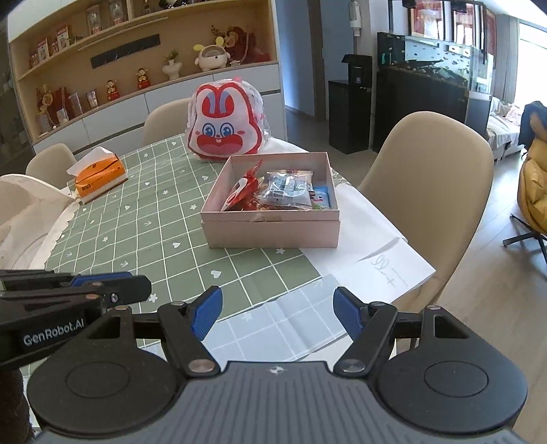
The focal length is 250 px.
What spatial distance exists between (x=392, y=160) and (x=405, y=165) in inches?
2.16

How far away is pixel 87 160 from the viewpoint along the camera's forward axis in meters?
0.548

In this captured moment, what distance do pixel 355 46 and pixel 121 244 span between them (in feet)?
8.527

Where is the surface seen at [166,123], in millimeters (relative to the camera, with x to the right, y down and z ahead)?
(-483, -468, 969)

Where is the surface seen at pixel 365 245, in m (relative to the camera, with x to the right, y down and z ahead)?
(0.134, 0.021, 0.369)

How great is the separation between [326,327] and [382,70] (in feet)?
7.791

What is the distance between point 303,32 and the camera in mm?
2474

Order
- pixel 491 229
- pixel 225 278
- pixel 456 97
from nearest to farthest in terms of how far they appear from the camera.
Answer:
pixel 225 278, pixel 456 97, pixel 491 229

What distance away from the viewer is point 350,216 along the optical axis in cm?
42.4

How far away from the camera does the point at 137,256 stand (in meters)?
0.391

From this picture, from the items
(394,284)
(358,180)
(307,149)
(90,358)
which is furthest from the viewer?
(307,149)

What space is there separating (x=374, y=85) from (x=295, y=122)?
54.54 inches

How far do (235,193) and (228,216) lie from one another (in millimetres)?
56

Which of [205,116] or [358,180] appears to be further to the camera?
[358,180]

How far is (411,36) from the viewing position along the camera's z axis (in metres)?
1.534

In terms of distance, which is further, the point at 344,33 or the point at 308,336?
the point at 344,33

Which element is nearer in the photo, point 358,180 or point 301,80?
point 358,180

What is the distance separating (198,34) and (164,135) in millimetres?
933

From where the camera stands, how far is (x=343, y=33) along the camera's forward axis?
2162mm

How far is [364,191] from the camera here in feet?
2.775

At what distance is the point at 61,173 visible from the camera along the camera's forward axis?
1.033 metres

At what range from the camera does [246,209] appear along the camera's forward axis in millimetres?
391

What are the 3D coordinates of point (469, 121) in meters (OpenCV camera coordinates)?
(1.410, -0.803, 1.345)
